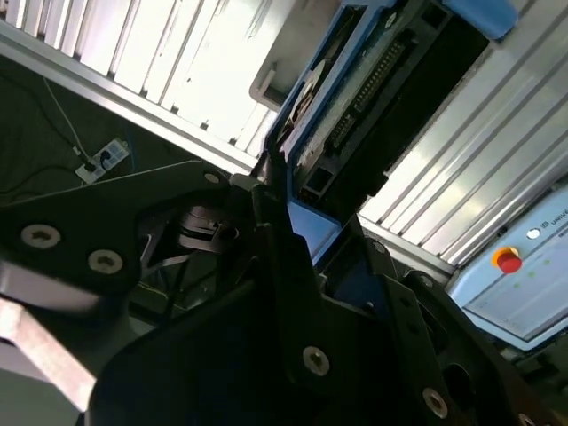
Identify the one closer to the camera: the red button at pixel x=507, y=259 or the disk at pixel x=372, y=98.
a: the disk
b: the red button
a
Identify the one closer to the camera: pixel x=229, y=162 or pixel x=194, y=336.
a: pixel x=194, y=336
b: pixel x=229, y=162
a
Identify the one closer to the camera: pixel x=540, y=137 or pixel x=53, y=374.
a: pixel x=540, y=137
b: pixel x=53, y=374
b
